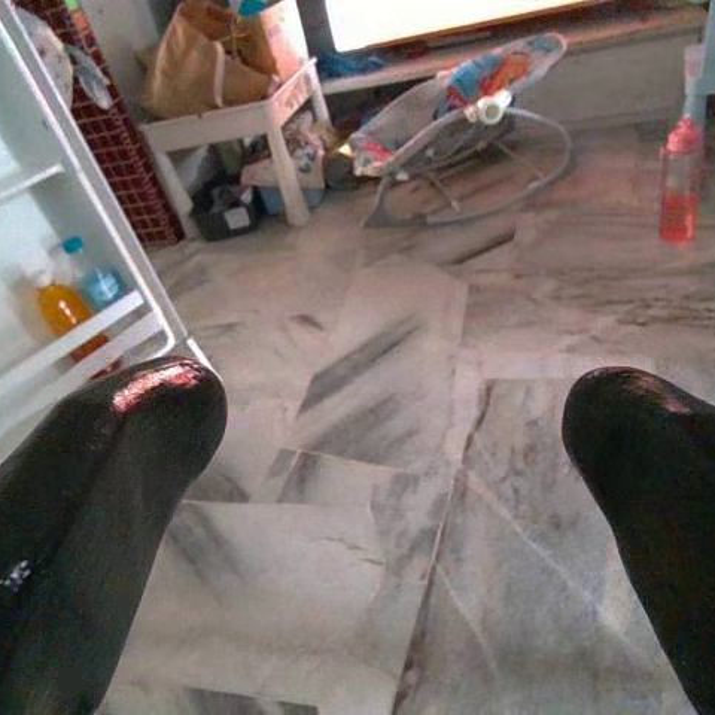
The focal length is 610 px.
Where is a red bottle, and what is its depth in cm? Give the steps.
Location: (682, 152)
Opposite edges: (679, 243), (683, 118)
Apparent span = √((683 - 679)² + (243 - 118)²) = 125 px
Actual span ≈ 28.0 cm
Depth = focal length · actual span / apparent span = 610 · 28.0 / 125 = 136.6 cm
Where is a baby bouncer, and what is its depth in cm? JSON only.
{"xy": [455, 118], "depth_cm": 160.3}
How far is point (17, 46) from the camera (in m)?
0.820
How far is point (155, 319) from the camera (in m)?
1.011
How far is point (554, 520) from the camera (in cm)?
92.7
